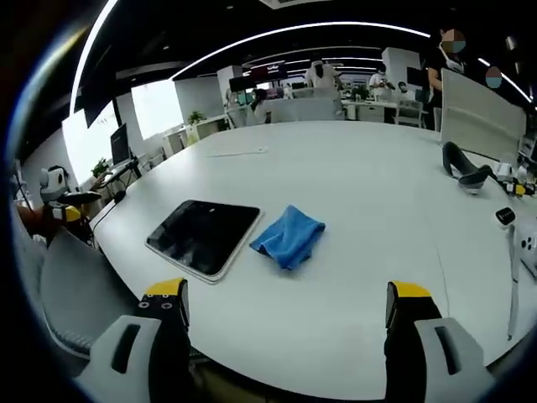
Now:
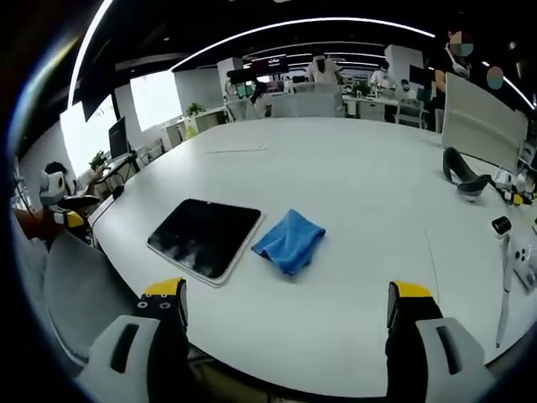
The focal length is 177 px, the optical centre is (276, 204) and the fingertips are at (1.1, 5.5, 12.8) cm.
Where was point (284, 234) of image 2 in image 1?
[282, 230]
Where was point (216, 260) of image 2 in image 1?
[213, 257]
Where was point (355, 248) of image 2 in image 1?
[355, 242]
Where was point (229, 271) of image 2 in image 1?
[226, 267]
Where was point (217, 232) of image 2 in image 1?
[216, 230]
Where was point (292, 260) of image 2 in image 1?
[290, 254]
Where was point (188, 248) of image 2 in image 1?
[186, 247]
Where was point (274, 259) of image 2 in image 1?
[272, 253]
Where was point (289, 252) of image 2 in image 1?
[287, 246]
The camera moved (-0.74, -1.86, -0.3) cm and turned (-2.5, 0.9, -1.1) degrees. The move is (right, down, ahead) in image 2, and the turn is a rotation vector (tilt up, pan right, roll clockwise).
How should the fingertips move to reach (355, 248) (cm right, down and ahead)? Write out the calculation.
Same point in image 1: (355, 242)
Lens distortion: small
Without the rotation = (355, 242) rotated by (2.5, -0.9, 1.1) degrees = (350, 235)
Shift in y = 235 - 248 = -13 px
Pixels from centre = 235 - 204 = 31 px
Depth = (focal length × move down - pixels from centre × move ahead) / shift = (177 × (-1.86) - 31 × (-0.3)) / (-13) = (-329.22 - (-9.3)) / (-13) = -319.92 / (-13) = 24.6 cm
Right of the camera ≈ 12.0 cm
Down from the camera ≈ 6.8 cm
From the fingertips = (right, down, depth) - fingertips = (12.0, 6.8, 24.6) - (1.1, 5.5, 12.8) = (10.9, 1.3, 11.8) cm
Is that point where the fingertips would close? no
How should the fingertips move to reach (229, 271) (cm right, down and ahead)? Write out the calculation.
Same point in image 1: (226, 267)
Lens distortion: too large to triangulate
Depth by eye ≈ 23.3 cm
Right of the camera ≈ -6.8 cm
Down from the camera ≈ 9.7 cm
From the fingertips = (right, down, depth) - fingertips = (-6.8, 9.7, 23.3) - (1.1, 5.5, 12.8) = (-7.9, 4.2, 10.5) cm
Is that point where the fingertips would close? no
